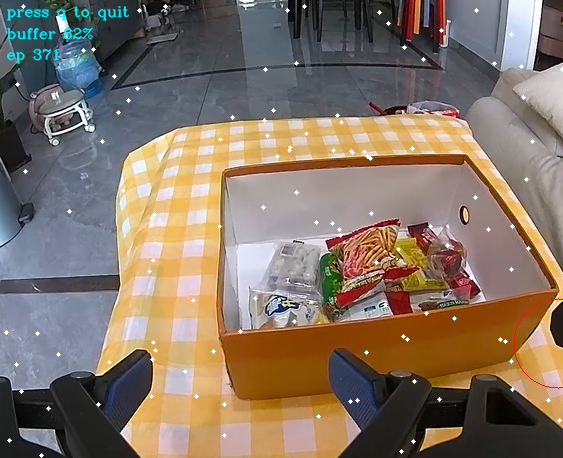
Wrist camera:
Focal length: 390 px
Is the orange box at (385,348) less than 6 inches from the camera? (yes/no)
no
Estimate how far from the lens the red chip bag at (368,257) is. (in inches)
14.3
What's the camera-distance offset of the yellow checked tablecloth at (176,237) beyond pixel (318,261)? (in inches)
3.1
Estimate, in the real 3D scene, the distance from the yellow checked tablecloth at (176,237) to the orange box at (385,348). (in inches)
12.7
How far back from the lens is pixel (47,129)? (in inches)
63.6
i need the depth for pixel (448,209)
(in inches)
19.1
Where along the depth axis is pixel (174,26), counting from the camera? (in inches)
136.1
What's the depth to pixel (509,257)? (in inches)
14.2
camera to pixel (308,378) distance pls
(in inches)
12.5
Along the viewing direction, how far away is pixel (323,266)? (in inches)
16.5
